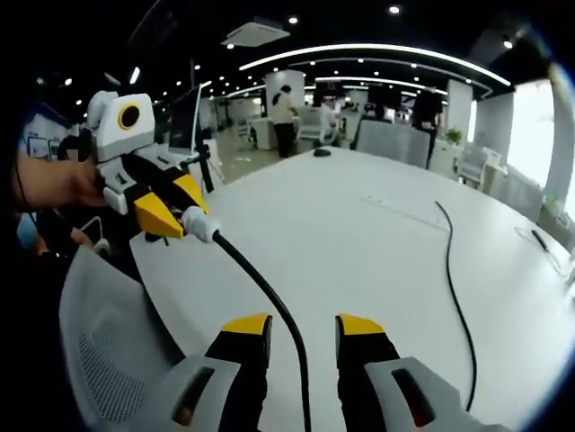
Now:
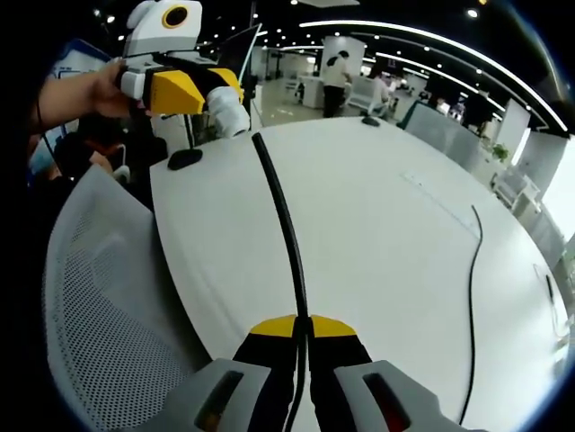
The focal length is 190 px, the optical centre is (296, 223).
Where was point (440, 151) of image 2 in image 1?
[395, 160]
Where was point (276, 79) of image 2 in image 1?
[228, 128]
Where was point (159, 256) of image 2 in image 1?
[159, 325]
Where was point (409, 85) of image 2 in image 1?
[353, 102]
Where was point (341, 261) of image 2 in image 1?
[320, 295]
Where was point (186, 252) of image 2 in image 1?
[183, 318]
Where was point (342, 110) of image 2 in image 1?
[296, 145]
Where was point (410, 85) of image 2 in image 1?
[354, 101]
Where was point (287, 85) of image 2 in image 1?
[239, 132]
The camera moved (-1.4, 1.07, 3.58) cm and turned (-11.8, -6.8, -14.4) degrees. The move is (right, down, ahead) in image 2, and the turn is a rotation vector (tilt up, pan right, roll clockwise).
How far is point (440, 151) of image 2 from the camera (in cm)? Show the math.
Same point in image 1: (395, 160)
Lens distortion: too large to triangulate
Depth ≈ 77.2 cm
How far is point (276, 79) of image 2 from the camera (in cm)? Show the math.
Same point in image 1: (228, 128)
Lens distortion: too large to triangulate
Depth ≈ 418.4 cm
